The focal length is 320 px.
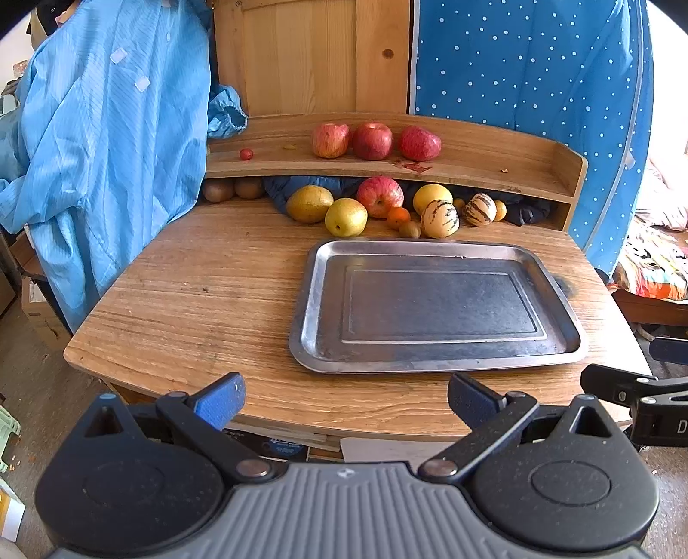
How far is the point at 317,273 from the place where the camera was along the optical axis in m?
0.36

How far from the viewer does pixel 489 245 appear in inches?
15.52

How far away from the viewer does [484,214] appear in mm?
427

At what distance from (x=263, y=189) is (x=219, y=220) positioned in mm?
97

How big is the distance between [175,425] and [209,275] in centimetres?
32.8

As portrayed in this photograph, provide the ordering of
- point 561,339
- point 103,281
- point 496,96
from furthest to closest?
point 496,96, point 103,281, point 561,339

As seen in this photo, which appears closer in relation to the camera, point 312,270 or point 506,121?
point 312,270

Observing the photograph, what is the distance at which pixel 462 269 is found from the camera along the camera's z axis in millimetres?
375

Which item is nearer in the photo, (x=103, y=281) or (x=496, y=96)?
(x=103, y=281)

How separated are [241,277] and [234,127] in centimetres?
30.1

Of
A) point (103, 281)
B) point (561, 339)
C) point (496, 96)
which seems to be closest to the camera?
point (561, 339)

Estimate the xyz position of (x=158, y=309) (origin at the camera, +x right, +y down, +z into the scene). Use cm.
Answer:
(-22.0, 1.3, 32.7)

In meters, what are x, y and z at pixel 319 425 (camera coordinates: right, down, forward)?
(-0.021, 0.099, 0.235)

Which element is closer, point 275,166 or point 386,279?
point 386,279

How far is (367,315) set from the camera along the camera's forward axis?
322mm

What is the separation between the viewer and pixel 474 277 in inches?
14.32

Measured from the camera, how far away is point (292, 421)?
237 millimetres

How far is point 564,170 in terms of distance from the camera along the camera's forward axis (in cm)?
43.0

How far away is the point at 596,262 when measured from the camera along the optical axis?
1.756 feet

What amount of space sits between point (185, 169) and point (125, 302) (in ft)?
0.83

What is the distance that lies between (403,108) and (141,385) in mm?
554

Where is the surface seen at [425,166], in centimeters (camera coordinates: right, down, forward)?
(12.7, -21.1, 46.6)

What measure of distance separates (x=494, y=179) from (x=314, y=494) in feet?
1.66
